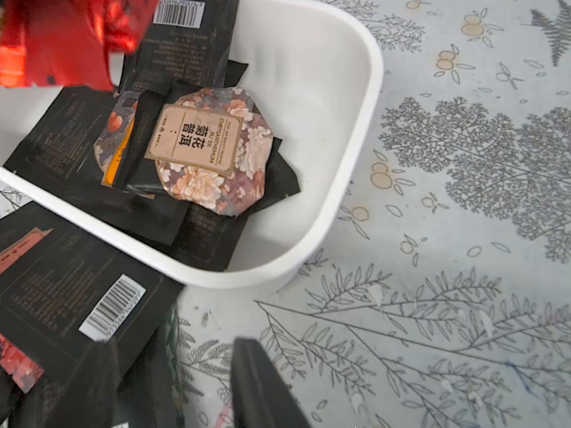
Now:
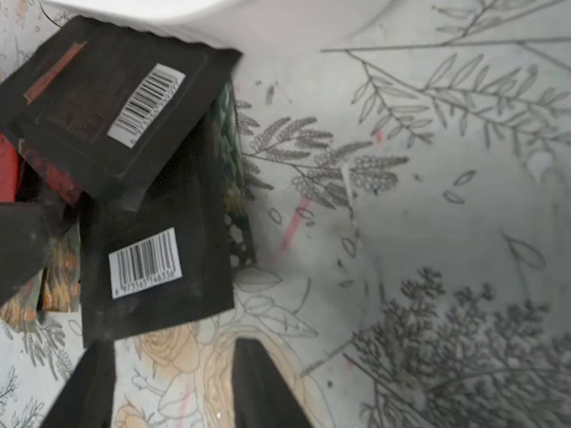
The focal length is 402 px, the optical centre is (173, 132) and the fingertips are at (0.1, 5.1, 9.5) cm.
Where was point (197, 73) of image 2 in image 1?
[154, 291]
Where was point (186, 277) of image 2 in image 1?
out of view
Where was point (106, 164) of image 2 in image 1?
[77, 356]
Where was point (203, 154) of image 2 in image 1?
[154, 360]
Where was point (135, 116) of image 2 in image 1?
[105, 317]
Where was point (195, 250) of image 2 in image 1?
out of view
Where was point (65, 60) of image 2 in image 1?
[27, 243]
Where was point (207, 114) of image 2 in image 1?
[159, 326]
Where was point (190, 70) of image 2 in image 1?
[149, 287]
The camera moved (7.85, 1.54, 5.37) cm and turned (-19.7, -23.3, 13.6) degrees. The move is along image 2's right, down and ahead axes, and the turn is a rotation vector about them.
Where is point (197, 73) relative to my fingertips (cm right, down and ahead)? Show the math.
Match in image 1: (154, 291)
Lens distortion: small
Corrected for the turn = (154, 291) rotated by (19.7, 23.3, -13.6) degrees = (342, 131)
Shift in x = 342 − 197 = 145 px
Pixels from centre = 342 − 173 = 169 px
Depth = (focal length × move right − pixels from centre × move ahead) / shift = (402 × 7.85 − 169 × 5.37) / 145 = (3155.7 − 907.53) / 145 = 2248.17 / 145 = 15.5 cm
Right of the camera ≈ 1.0 cm
Down from the camera ≈ -2.1 cm
Offset = (right, down, depth) − fingertips = (1.0, -2.1, 15.5) − (0.1, 5.1, 9.5) = (0.9, -7.2, 6.0) cm
Between the fingers? no
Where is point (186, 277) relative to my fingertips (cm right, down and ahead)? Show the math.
Match in image 1: out of view, so can't triangulate
Depth ≈ 13.4 cm
Right of the camera ≈ 0.5 cm
Down from the camera ≈ 4.5 cm
Offset = (right, down, depth) − fingertips = (0.5, 4.5, 13.4) − (0.1, 5.1, 9.5) = (0.4, -0.6, 3.9) cm
Between the fingers? no
